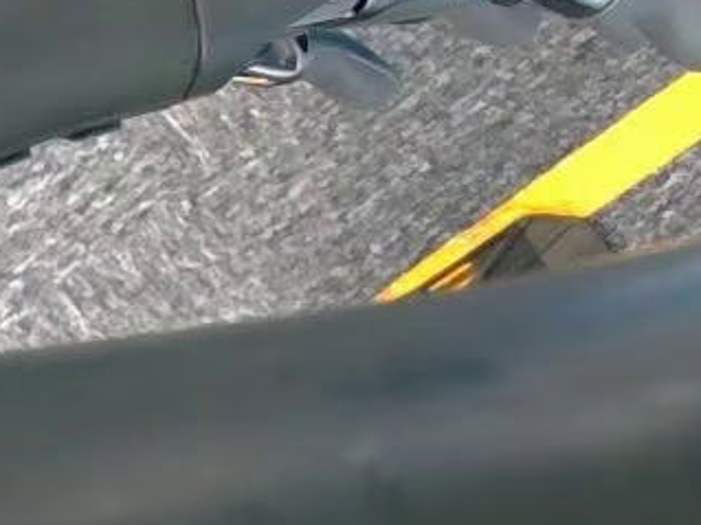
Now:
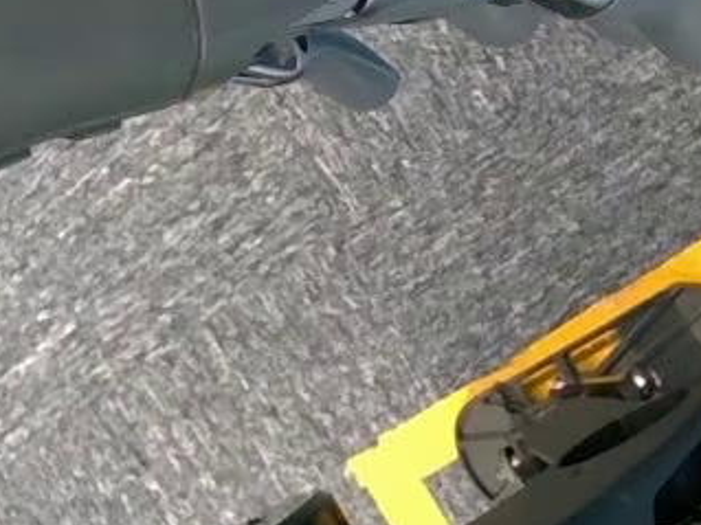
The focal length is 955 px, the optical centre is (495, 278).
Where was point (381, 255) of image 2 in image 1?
[236, 206]
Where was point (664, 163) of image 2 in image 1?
[508, 101]
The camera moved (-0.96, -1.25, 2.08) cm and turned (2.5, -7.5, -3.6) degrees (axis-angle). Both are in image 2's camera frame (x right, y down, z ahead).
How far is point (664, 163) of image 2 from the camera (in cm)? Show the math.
Match in image 1: (508, 101)
Lens distortion: small
Corrected for the turn = (508, 101) rotated by (-2.5, 7.5, 3.6) degrees = (643, 147)
Shift in x = 643 − 664 = -21 px
Pixels from centre = 643 − 495 = 148 px
Depth = (focal length × move right − pixels from centre × move ahead) ÷ shift = (955 × (-0.96) − 148 × 2.08) ÷ (-21) = (-916.8 − 307.84) ÷ (-21) = -1224.64 ÷ (-21) = 58.3 cm
